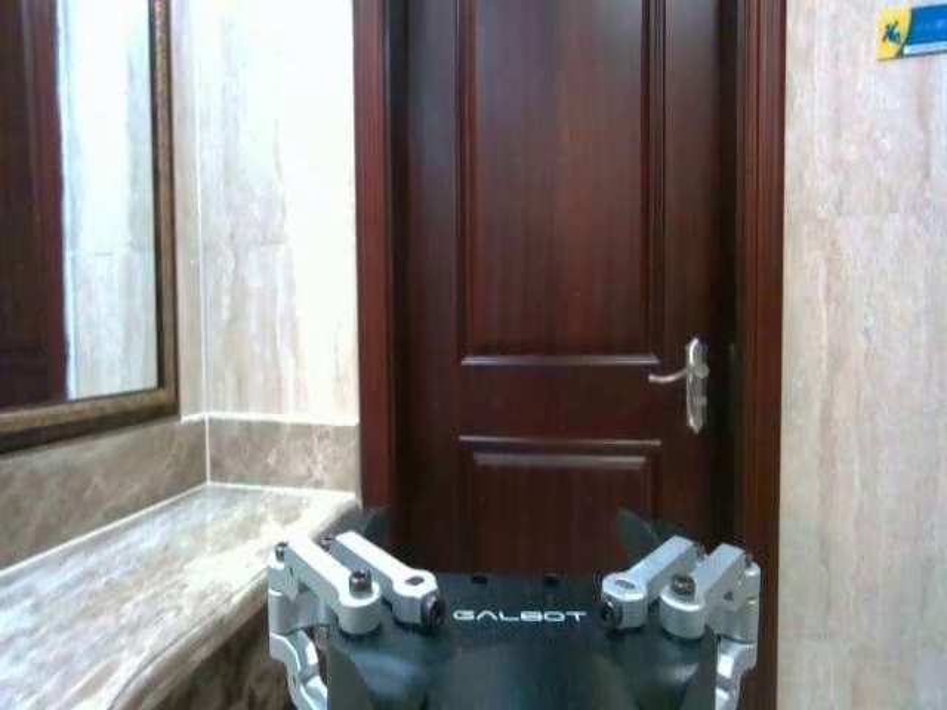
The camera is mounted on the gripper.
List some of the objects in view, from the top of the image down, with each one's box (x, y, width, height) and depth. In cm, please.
1. framed mirror: [0, 0, 178, 453], 113.4 cm
2. dark brown wooden door: [398, 0, 331, 572], 105.3 cm
3. dark brown wooden door: [0, 0, 67, 408], 113.6 cm

